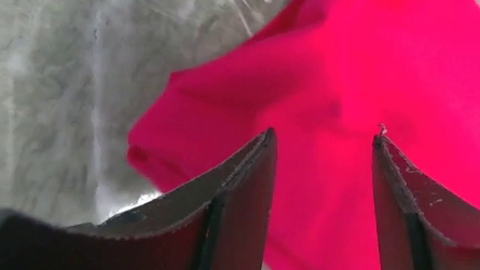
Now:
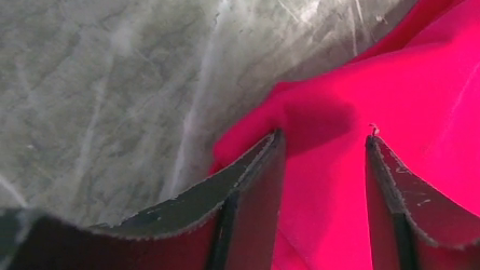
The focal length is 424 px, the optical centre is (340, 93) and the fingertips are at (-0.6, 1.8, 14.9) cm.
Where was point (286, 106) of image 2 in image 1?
[187, 91]
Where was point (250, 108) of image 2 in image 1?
[153, 98]
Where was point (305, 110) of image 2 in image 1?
[210, 91]
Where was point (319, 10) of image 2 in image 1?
[197, 6]
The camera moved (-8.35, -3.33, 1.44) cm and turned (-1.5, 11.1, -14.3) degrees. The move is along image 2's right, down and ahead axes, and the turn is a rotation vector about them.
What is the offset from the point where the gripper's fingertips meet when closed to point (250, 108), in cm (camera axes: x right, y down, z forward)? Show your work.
In image 1: (153, 98)
Lens distortion: small
Without the rotation = (153, 98) rotated by (1.5, -11.1, 14.3) degrees = (52, 24)
Shift in x = 52 − 250 = -198 px
Pixels from centre = 52 − 340 = -288 px
Depth = (focal length × move right − pixels from centre × move ahead) ÷ shift = (424 × (-8.35) − (-288) × 1.44) ÷ (-198) = (-3540.4 − (-414.72)) ÷ (-198) = -3125.68 ÷ (-198) = 15.8 cm
Right of the camera = (x − centre x) × depth ÷ focal length = (250 − 340) × 15.8 ÷ 424 = -3.4 cm
Down from the camera = (y − centre y) × depth ÷ focal length = (108 − 93) × 15.8 ÷ 424 = 0.6 cm
From the fingertips = (right, down, depth) − fingertips = (-3.4, 0.6, 15.8) − (-0.6, 1.8, 14.9) = (-2.8, -1.2, 0.9) cm
Between the fingers? maybe
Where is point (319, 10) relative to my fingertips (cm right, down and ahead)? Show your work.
In image 1: (197, 6)
Lens distortion: small
Without the rotation = (197, 6) rotated by (1.5, -11.1, 14.3) degrees = (128, -60)
Shift in x = 128 − 319 = -191 px
Pixels from centre = 128 − 340 = -212 px
Depth = (focal length × move right − pixels from centre × move ahead) ÷ shift = (424 × (-8.35) − (-212) × 1.44) ÷ (-191) = (-3540.4 − (-305.28)) ÷ (-191) = -3235.12 ÷ (-191) = 16.9 cm
Right of the camera = (x − centre x) × depth ÷ focal length = (319 − 340) × 16.9 ÷ 424 = -0.8 cm
Down from the camera = (y − centre y) × depth ÷ focal length = (10 − 93) × 16.9 ÷ 424 = -3.3 cm
From the fingertips = (right, down, depth) − fingertips = (-0.8, -3.3, 16.9) − (-0.6, 1.8, 14.9) = (-0.2, -5.1, 2.0) cm
Between the fingers? no
